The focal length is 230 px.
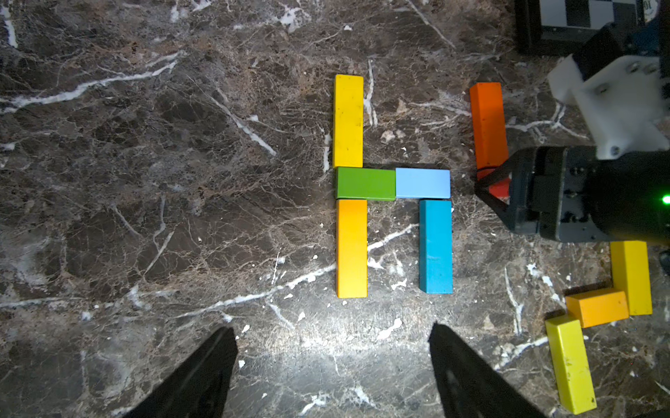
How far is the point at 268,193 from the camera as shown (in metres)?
0.241

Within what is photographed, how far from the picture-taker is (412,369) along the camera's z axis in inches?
9.71

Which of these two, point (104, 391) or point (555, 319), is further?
point (555, 319)

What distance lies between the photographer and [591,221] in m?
0.170

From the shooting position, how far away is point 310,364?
0.234m

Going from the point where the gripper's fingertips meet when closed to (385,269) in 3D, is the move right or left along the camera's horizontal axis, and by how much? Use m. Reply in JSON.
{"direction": "right", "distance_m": 0.059}

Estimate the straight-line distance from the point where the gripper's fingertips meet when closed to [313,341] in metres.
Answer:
0.163

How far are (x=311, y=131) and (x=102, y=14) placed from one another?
0.233 m

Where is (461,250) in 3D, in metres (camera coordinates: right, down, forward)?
(0.148, 0.050, 0.262)

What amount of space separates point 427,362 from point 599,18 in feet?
1.347

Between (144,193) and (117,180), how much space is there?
0.092 ft

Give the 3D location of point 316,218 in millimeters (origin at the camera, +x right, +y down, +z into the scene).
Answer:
(-13, 15, 245)

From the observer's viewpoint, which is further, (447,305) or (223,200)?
(447,305)

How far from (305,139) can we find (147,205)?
16.5cm

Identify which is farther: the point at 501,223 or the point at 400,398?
the point at 501,223

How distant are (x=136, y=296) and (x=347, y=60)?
0.309m

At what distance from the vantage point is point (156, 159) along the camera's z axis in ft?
0.757

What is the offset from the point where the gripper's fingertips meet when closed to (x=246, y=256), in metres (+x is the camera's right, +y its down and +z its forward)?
(-0.082, -0.001, 0.139)

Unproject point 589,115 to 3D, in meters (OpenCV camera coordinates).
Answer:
(0.185, -0.058, 0.167)

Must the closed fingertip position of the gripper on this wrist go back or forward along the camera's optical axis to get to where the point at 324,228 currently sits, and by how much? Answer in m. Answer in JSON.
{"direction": "forward", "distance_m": 0.150}

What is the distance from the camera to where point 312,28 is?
25.8 centimetres

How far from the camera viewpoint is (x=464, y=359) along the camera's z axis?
73 mm

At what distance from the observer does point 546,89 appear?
28.8 cm

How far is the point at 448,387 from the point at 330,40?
0.956ft

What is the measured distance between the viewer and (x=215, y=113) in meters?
0.240
